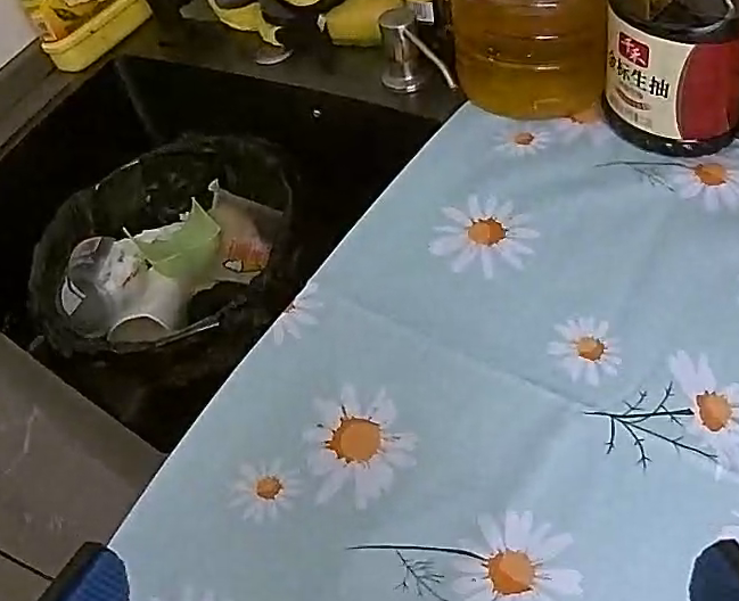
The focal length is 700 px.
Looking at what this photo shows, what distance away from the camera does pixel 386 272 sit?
0.415 meters

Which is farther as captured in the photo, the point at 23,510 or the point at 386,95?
the point at 386,95

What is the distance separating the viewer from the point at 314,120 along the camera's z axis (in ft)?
1.890

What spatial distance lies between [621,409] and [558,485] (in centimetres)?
5.3

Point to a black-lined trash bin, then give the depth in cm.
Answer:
(83,241), 60.2 cm

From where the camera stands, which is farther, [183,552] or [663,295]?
[663,295]

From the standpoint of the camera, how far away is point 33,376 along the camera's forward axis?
42.7 cm

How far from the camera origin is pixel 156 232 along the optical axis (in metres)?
0.632

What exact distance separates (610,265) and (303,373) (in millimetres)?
186

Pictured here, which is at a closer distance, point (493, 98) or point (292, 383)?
point (292, 383)

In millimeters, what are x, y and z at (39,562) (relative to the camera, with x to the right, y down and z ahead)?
(-521, 397, 949)

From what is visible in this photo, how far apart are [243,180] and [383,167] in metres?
0.147

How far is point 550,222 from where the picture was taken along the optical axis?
416 millimetres

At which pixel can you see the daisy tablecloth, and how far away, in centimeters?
(641,424), 32.6 centimeters

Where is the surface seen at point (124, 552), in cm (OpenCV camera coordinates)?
(-13.1, 13.1, 33.7)

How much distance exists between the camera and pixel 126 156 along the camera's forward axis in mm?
733

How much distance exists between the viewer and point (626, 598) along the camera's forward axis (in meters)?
0.277

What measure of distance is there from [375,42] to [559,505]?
16.32 inches

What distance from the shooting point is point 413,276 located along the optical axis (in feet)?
1.345
